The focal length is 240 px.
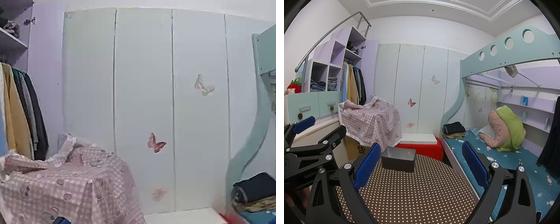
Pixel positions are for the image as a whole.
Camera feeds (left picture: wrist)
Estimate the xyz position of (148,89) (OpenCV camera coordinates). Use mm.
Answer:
(68, -149, 1630)

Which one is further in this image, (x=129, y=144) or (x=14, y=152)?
(x=129, y=144)

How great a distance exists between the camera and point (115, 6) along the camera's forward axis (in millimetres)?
1663

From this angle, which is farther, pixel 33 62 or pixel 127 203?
pixel 33 62

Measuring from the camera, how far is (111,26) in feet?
5.404

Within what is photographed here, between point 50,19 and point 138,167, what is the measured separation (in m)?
1.205

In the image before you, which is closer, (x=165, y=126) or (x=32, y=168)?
(x=32, y=168)

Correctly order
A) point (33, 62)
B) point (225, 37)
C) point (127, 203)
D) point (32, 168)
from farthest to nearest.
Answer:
point (225, 37) → point (33, 62) → point (127, 203) → point (32, 168)

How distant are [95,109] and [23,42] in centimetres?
68.4

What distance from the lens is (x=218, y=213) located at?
1.579 m

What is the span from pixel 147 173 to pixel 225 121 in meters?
0.653

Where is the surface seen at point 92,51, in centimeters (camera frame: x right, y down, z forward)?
(-31.7, -42.0, 163.4)

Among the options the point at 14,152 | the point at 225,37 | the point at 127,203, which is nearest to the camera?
the point at 14,152

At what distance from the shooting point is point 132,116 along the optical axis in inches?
63.73

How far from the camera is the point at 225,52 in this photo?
165.1 cm

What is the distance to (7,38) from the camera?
127.1 centimetres

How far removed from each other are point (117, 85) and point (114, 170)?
1.946ft

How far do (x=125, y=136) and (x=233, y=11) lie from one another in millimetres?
1258

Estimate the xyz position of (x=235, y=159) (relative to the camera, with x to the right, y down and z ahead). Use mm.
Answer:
(688, 326, 1590)

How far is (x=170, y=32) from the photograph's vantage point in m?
1.655

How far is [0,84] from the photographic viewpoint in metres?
1.062

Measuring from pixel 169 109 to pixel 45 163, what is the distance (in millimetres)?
866

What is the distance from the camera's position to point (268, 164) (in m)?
1.601
